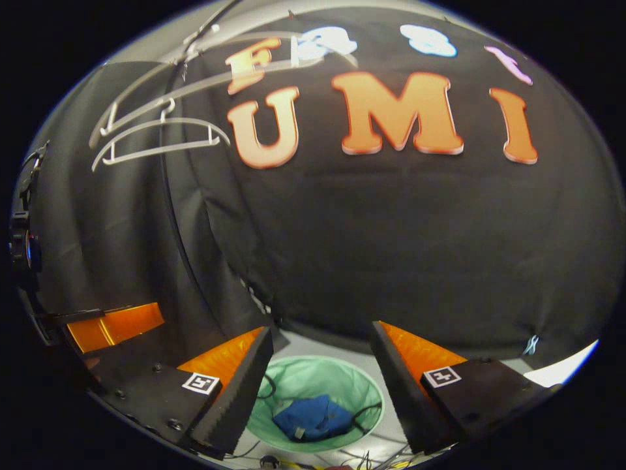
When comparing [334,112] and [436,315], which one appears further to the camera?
[436,315]

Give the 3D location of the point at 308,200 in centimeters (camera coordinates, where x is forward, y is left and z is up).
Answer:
(71.6, 1.7, 13.5)

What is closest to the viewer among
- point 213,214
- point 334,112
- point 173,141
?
point 334,112

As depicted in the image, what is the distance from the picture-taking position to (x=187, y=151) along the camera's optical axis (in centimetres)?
74.2

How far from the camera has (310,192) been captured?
0.700 metres

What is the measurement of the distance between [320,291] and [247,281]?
468mm

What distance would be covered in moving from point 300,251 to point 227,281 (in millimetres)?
487

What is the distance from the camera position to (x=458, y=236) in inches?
21.74

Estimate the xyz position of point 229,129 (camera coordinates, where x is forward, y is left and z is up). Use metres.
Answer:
(0.685, 0.333, 0.475)

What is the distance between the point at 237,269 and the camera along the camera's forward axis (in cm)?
108.0

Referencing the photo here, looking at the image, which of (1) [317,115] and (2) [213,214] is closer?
(1) [317,115]

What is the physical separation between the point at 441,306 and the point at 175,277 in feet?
3.601

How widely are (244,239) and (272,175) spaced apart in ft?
1.347

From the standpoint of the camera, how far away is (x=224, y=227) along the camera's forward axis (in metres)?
0.942

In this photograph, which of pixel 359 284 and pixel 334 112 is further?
pixel 359 284

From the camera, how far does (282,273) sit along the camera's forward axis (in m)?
0.970

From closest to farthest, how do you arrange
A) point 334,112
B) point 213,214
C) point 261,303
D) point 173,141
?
point 334,112 → point 173,141 → point 213,214 → point 261,303

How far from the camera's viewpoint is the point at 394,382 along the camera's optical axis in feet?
0.246

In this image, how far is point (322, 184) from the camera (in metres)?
0.664

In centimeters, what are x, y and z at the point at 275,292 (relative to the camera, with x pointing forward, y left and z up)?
(109.3, 20.7, -35.4)

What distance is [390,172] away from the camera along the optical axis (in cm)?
56.1

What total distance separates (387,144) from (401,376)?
2.023 feet

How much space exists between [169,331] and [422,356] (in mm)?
1105
